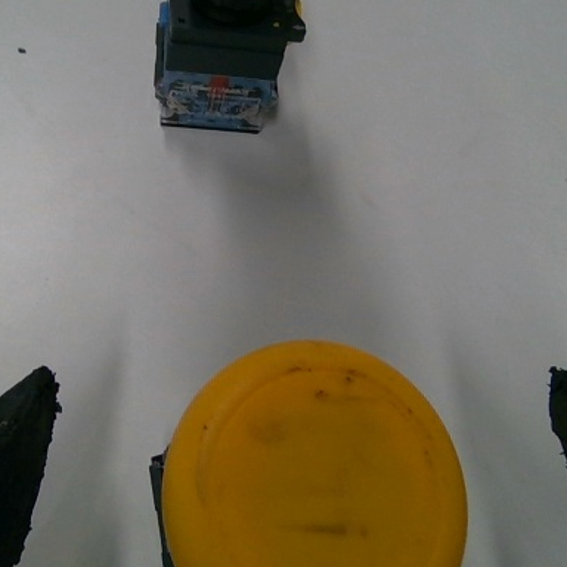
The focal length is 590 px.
Prompt: Quick one: depth of the red button seen at (232, 18) (millimeters)?
Response: 148

Prompt: What is the lateral distance, with direction, from the gripper tips to the red button seen at (232, 18) (millimeters)? Use signs: + is right.
Response: -11

Prompt: fingers to the yellow button seen at (316, 474) how far
(Unit: millimeters)
Response: 32

